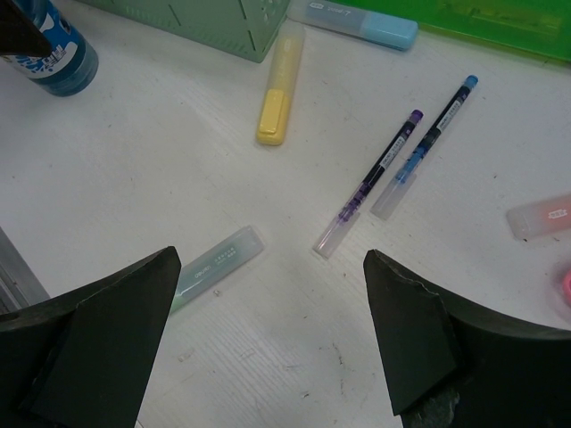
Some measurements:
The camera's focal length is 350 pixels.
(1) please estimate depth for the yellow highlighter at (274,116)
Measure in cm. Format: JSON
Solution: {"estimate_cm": 28.9}
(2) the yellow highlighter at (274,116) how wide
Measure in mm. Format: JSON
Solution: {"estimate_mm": 23}
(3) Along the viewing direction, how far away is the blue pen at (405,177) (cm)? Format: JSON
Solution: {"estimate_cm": 27.2}
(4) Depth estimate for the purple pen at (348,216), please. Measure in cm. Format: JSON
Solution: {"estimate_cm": 27.1}
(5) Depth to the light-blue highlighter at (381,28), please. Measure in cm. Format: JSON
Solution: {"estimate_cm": 29.6}
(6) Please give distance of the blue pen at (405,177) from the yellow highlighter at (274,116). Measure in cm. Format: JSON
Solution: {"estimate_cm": 11.7}
